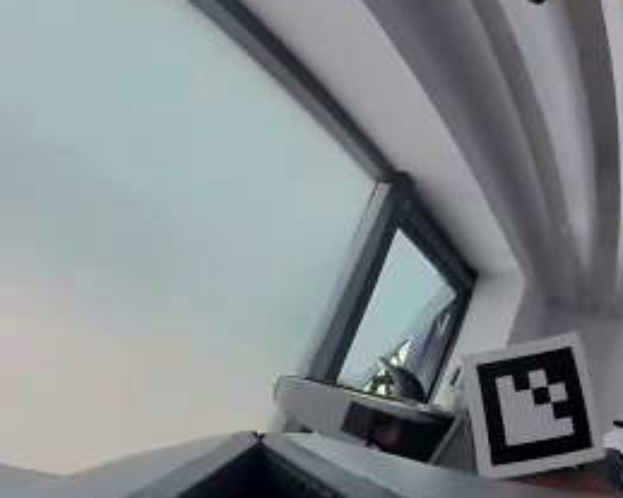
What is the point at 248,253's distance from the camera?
3.293 ft

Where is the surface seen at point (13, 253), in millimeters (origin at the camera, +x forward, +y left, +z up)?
(587, 596, -6)

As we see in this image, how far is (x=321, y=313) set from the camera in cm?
123.5

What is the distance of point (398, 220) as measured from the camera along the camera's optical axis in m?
1.292

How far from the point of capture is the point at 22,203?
59.0 centimetres

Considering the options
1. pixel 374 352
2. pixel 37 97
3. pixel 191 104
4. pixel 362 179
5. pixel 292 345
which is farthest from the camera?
pixel 374 352

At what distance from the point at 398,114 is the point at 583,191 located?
830 millimetres

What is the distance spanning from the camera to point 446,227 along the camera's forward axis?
61.83 inches

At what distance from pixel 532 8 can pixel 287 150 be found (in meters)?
0.739

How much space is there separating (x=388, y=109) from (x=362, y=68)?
0.521 feet

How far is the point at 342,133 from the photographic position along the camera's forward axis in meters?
1.115

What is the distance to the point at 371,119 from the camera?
107.5 cm

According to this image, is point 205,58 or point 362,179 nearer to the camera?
point 205,58

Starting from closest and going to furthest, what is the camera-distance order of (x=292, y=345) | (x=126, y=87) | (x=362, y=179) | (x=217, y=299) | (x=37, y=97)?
(x=37, y=97)
(x=126, y=87)
(x=217, y=299)
(x=292, y=345)
(x=362, y=179)

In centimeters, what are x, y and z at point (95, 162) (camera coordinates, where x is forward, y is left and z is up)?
(68.6, 46.1, 19.1)

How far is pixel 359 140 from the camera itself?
115.0 cm

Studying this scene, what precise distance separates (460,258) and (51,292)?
1707mm

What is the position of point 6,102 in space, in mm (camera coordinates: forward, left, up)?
(538, 589, 298)

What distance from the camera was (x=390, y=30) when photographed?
0.754 metres

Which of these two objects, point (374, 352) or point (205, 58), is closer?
point (205, 58)

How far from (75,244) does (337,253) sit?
2.722 ft

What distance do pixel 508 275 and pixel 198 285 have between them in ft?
5.026

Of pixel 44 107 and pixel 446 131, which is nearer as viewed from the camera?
pixel 44 107
